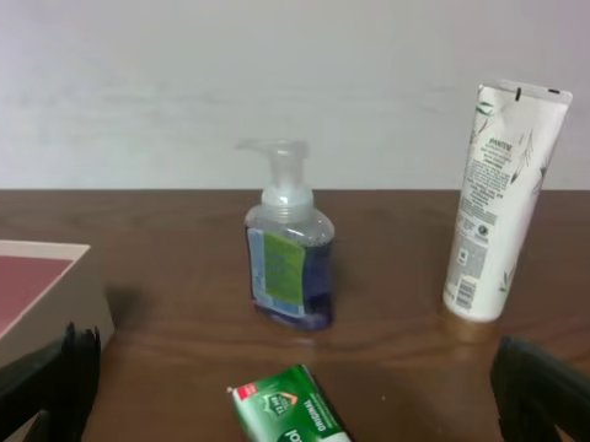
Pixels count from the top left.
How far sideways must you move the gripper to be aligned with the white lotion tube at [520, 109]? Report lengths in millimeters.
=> 145 millimeters to the right
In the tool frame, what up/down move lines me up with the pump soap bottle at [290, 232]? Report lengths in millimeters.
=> 66 millimeters down
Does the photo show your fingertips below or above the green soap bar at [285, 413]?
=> Above
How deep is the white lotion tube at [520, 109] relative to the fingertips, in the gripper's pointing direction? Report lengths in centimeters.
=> 19.1 centimeters
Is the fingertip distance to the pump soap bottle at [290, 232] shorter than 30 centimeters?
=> Yes
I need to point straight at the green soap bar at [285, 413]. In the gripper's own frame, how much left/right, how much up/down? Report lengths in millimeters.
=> 6 millimeters to the left, then 143 millimeters down
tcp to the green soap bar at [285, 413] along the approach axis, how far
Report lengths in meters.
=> 0.104 meters
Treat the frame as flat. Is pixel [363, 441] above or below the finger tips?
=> Below
